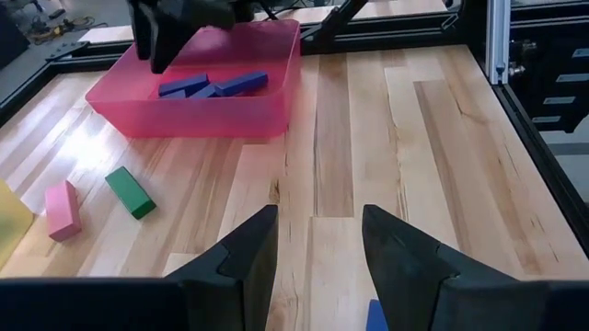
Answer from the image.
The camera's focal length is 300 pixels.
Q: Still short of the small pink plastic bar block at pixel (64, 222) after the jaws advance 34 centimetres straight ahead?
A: No.
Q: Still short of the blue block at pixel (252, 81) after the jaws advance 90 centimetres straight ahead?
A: No.
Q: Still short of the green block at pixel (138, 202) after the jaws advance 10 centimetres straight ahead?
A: Yes.
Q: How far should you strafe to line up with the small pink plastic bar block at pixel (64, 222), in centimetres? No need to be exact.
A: 26 centimetres to the left.
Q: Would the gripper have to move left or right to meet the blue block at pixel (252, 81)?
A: Left.
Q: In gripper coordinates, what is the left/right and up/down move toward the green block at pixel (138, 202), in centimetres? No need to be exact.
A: 18 centimetres to the left, 9 centimetres down.
